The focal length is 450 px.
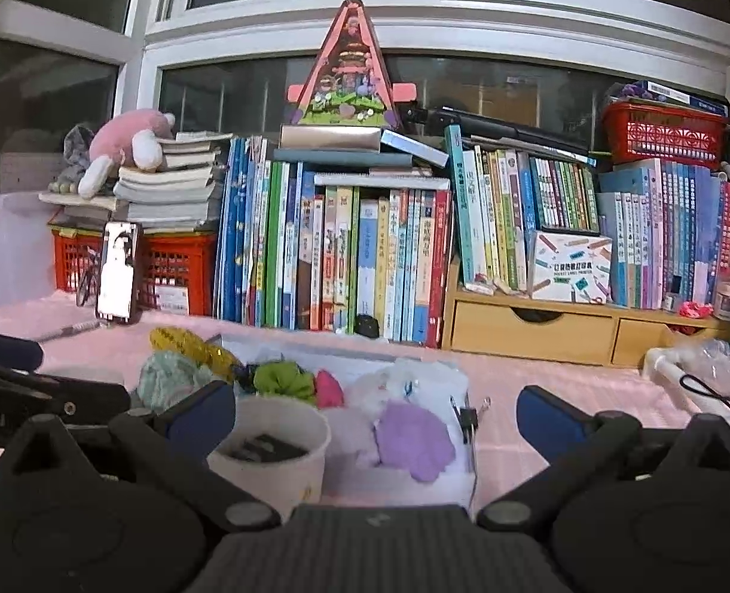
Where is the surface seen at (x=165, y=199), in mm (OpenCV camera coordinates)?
(-321, -152, 651)

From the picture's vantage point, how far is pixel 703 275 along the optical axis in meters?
0.566

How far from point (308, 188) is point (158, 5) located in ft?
2.262

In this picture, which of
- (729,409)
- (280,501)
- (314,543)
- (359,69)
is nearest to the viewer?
(314,543)

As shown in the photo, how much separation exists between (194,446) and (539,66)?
903mm

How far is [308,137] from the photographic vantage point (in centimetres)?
66.7

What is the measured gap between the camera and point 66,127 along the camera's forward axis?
0.730 metres

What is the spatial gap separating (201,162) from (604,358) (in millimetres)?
694

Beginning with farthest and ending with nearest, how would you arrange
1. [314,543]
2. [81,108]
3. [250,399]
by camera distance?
[81,108] → [250,399] → [314,543]

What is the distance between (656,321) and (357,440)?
1.618 feet

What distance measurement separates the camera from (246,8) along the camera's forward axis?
77.4 centimetres

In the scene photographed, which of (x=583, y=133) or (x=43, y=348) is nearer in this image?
(x=43, y=348)

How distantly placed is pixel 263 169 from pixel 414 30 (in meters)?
0.402

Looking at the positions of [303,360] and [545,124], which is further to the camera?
[545,124]

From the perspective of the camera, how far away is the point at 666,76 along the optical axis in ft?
2.062

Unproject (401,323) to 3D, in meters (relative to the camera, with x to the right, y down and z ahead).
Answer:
(0.057, 0.041, 0.693)

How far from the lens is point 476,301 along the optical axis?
2.015 ft

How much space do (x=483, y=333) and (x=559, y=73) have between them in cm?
57.4

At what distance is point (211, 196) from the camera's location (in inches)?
25.41

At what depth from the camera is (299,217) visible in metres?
0.677

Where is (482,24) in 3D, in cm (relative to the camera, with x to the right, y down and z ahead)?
(21.7, -50.6, 69.7)

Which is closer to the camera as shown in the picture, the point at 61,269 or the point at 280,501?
the point at 280,501

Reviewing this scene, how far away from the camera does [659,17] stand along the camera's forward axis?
0.574 m
